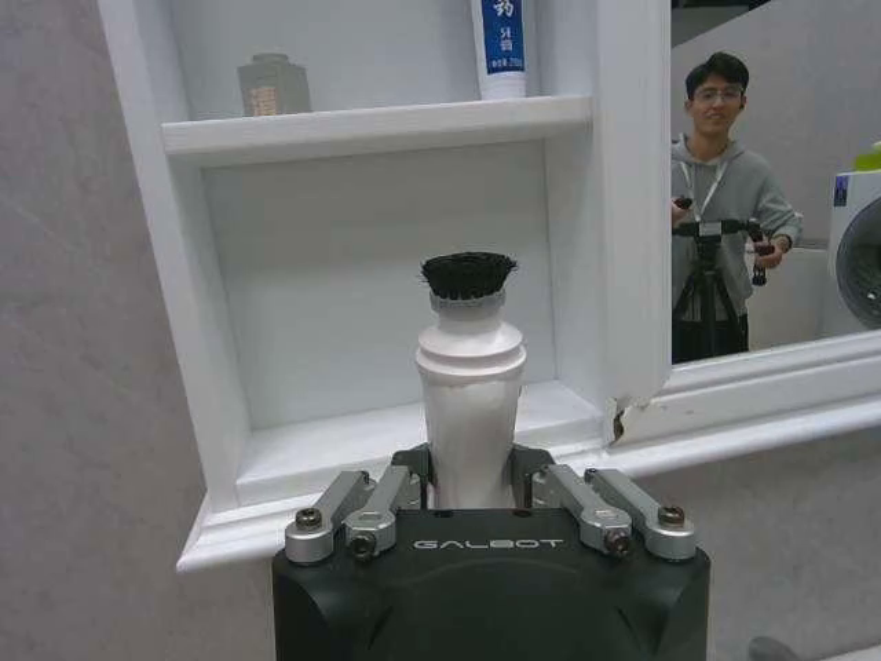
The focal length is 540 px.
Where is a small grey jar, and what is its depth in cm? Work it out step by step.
Location: (273, 83)
Edge pixels: (241, 88), (306, 80)
Size in the image = √((306 − 241)² + (88 − 80)²) = 65 px
Physical size ≈ 4.2 cm
Distance = focal length × physical size / size in the image = 540 × 4.2 / 65 = 34.9 cm
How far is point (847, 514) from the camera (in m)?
0.590
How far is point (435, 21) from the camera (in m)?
0.389
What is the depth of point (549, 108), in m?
0.346
